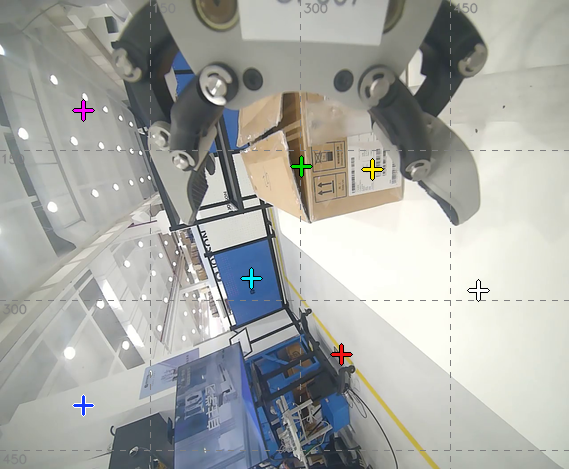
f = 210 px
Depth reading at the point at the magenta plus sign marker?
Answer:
4.22 m
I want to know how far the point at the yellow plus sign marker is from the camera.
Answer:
0.28 m
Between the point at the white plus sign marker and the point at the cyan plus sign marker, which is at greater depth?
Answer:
the point at the cyan plus sign marker
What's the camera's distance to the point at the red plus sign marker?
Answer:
2.37 m
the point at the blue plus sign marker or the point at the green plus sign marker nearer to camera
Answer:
the point at the green plus sign marker
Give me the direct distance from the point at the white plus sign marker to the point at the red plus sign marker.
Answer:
2.51 m
